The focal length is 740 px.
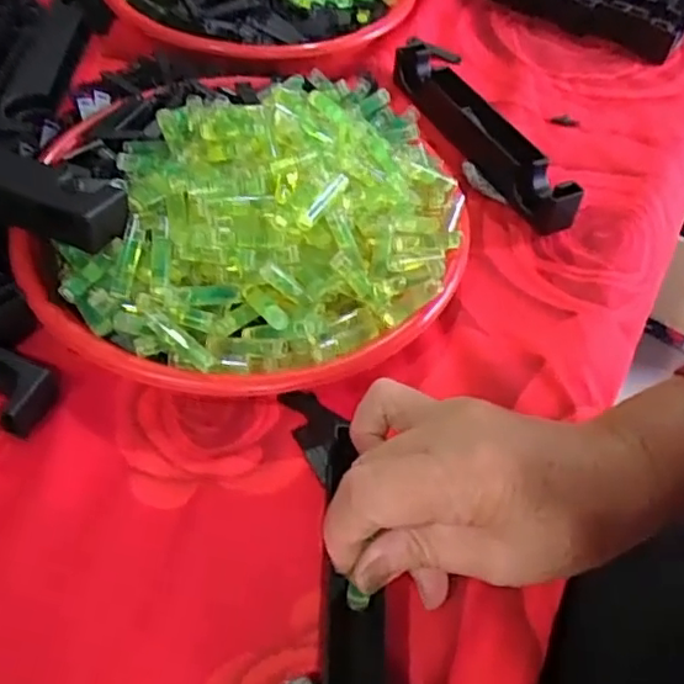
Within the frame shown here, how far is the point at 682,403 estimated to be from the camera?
30.2cm

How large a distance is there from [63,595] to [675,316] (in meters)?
0.866

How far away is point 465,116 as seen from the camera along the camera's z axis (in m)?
0.493

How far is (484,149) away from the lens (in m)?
0.480

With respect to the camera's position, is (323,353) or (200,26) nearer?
(323,353)

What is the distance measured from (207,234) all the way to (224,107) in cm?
8.5

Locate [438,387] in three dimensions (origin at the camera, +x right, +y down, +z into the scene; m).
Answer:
(0.052, 0.025, 0.399)

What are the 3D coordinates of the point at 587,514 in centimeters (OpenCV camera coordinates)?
(9.1, 6.4, 27.3)

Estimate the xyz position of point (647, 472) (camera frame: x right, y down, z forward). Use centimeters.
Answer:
(11.8, 5.0, 28.4)

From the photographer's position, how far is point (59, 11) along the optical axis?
0.544 meters

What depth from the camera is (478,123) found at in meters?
0.487

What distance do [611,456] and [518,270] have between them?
0.190 m

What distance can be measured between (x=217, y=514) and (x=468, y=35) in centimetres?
44.3

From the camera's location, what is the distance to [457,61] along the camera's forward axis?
0.575 metres

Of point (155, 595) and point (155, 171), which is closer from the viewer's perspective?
point (155, 595)

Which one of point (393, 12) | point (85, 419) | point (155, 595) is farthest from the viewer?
point (393, 12)

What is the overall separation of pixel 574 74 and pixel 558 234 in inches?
7.83

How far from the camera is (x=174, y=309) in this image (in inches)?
14.43

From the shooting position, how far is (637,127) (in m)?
0.552

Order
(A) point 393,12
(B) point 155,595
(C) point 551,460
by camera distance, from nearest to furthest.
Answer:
(C) point 551,460
(B) point 155,595
(A) point 393,12

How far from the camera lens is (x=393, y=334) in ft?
1.237

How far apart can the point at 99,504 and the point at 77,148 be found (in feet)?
0.712

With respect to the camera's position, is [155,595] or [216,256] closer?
[155,595]
